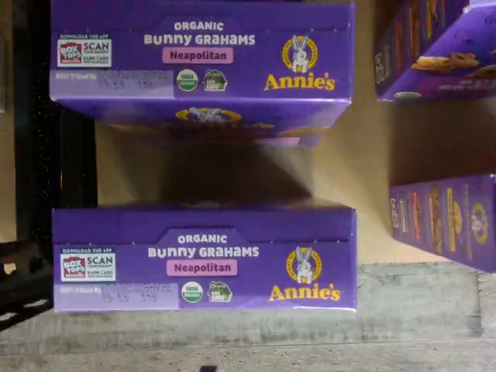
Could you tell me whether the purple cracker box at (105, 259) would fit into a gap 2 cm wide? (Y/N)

N.

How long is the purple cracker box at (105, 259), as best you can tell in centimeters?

13.4 cm.

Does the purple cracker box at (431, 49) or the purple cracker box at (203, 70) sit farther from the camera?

The purple cracker box at (431, 49).

